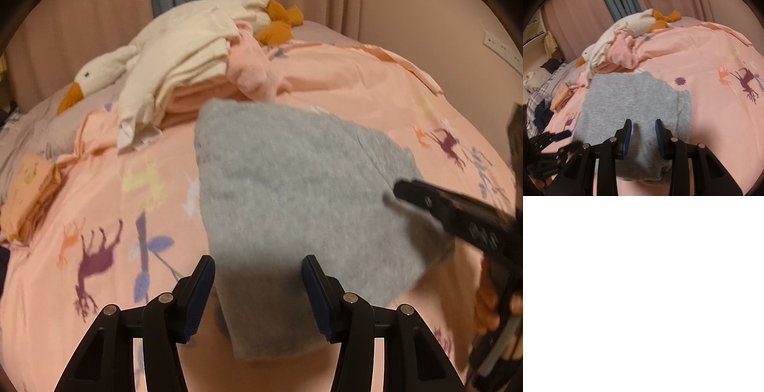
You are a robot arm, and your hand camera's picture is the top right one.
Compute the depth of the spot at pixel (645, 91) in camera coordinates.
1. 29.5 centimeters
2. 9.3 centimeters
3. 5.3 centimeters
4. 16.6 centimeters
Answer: 4.
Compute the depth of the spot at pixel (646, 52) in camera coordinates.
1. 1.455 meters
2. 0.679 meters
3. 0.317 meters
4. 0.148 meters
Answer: 3.
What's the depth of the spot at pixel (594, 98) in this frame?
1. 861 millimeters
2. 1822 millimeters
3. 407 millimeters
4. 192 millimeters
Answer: 4.
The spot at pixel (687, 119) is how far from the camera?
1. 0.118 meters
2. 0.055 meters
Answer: 1.
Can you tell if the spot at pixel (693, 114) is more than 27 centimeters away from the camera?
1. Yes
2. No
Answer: 2.
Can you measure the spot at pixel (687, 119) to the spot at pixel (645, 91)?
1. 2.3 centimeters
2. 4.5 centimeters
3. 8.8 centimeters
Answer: 3.
